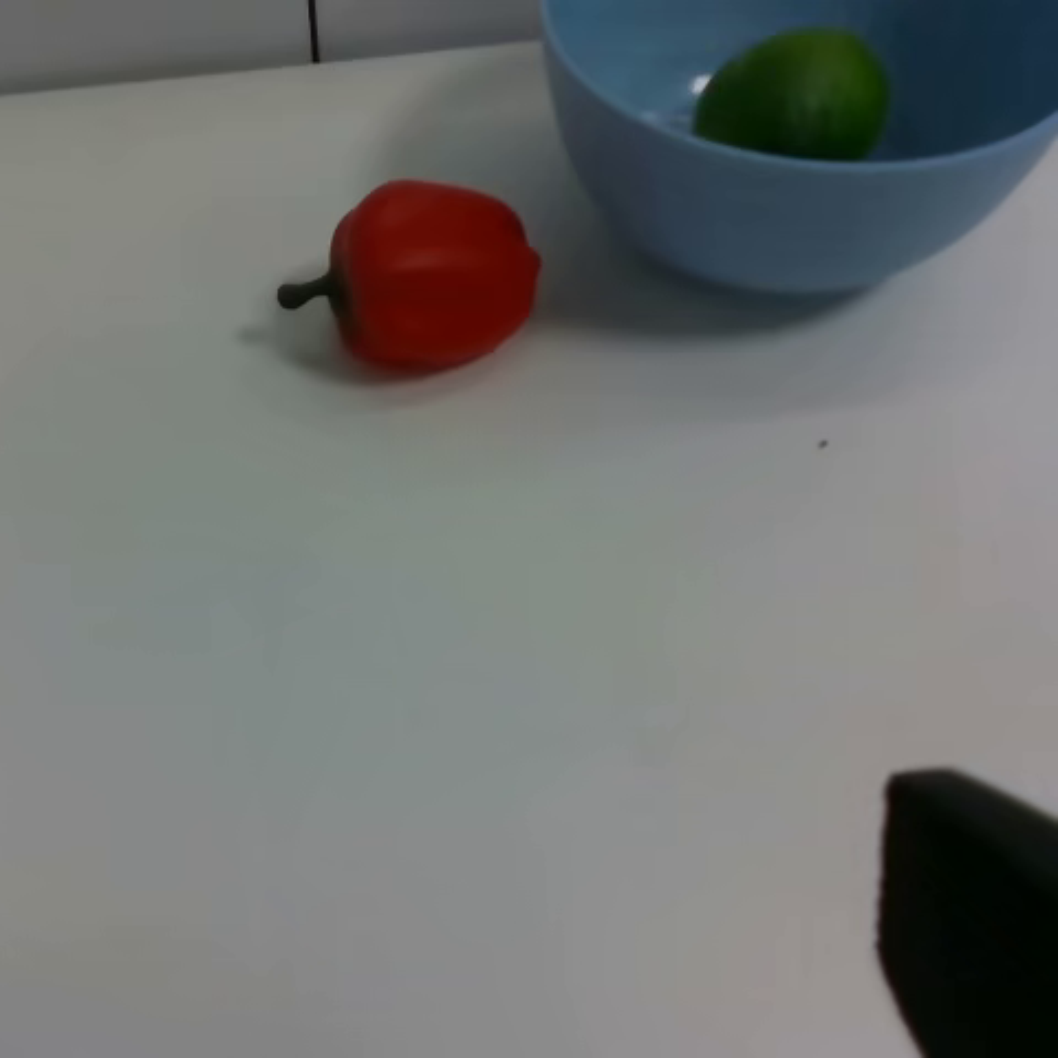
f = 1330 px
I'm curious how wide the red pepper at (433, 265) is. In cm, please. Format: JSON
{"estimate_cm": 8}
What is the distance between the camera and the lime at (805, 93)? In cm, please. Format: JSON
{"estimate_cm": 48}
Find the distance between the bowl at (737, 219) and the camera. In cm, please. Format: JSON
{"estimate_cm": 46}
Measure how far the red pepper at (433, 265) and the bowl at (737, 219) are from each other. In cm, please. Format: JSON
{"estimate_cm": 10}
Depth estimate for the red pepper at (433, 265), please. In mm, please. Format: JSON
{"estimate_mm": 474}
